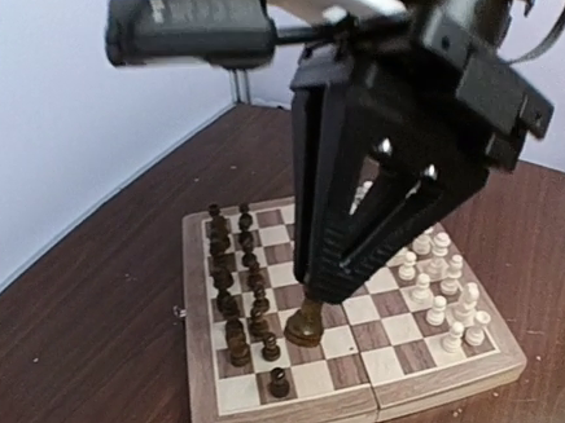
Estimate how far the point at (517, 386) lies from the point at (450, 32) in the physical scene.
1) 0.481 m
2) 0.339 m
-> 2
Please report the distance between the lens and the point at (450, 32).
1) 0.113 m
2) 0.057 m
-> 1
Guess how far the point at (138, 220) is from the lens.
1) 0.559 m
2) 0.296 m
-> 1
Compute the depth of the point at (517, 386) in camera coordinates.
1) 0.163 m
2) 0.329 m
-> 2
What's the camera depth reading for the point at (325, 34)?
1) 0.229 m
2) 0.146 m
-> 2
